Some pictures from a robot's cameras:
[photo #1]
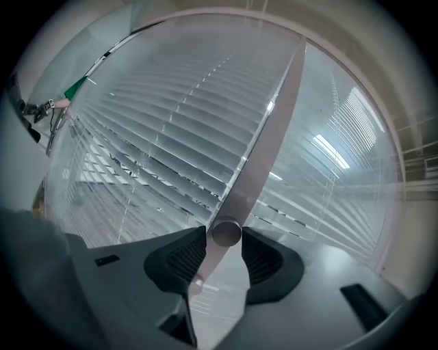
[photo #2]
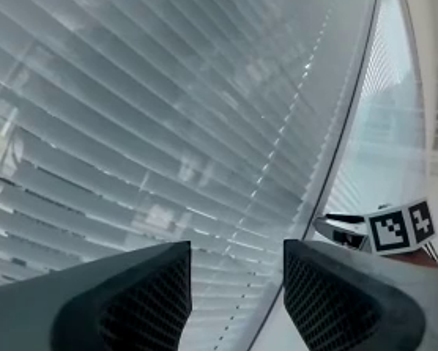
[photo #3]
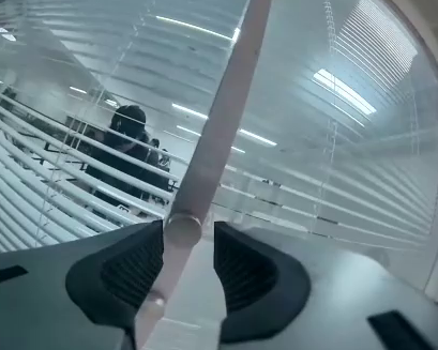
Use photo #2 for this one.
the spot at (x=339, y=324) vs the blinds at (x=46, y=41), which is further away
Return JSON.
{"estimate": "blinds at (x=46, y=41)"}
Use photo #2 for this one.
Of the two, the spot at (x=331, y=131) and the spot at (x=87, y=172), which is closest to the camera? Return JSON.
{"estimate": "spot at (x=87, y=172)"}
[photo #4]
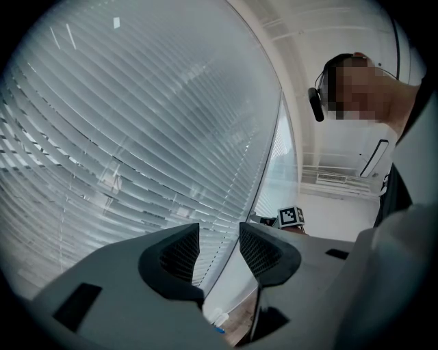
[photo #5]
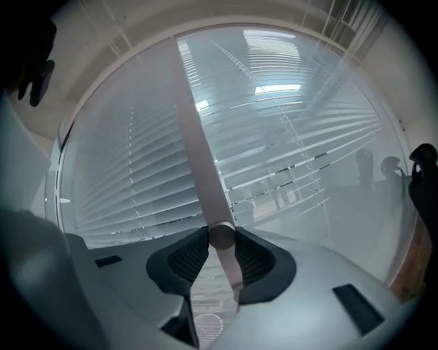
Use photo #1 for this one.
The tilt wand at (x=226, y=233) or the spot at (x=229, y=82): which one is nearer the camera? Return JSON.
{"estimate": "tilt wand at (x=226, y=233)"}
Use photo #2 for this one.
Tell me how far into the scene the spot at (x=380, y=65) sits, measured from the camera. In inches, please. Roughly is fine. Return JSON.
{"estimate_in": 23}
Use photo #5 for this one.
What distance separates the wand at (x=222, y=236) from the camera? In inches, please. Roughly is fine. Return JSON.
{"estimate_in": 4}
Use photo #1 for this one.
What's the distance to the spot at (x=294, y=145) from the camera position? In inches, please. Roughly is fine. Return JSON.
{"estimate_in": 7}
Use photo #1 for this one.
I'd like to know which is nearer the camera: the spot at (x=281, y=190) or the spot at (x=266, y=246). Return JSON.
{"estimate": "spot at (x=266, y=246)"}
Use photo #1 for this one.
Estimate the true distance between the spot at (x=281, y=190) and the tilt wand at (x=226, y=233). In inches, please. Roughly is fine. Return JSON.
{"estimate_in": 5}
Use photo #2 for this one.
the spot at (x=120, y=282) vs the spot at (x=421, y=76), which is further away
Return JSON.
{"estimate": "spot at (x=421, y=76)"}
